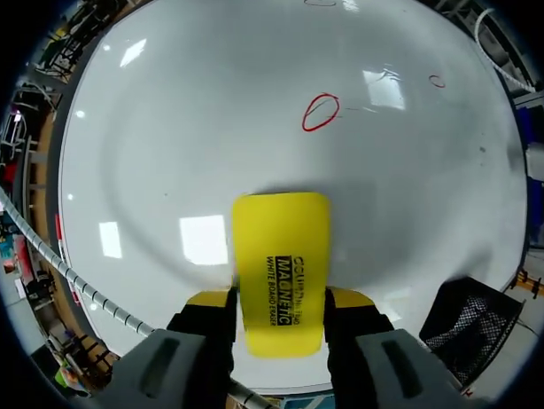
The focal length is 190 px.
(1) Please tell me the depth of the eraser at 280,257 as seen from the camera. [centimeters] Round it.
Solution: Looks like 8 cm.
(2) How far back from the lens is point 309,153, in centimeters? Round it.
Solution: The depth is 12 cm.
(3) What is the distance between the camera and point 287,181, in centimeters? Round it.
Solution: Roughly 12 cm.
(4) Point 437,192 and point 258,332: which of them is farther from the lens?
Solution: Point 437,192.
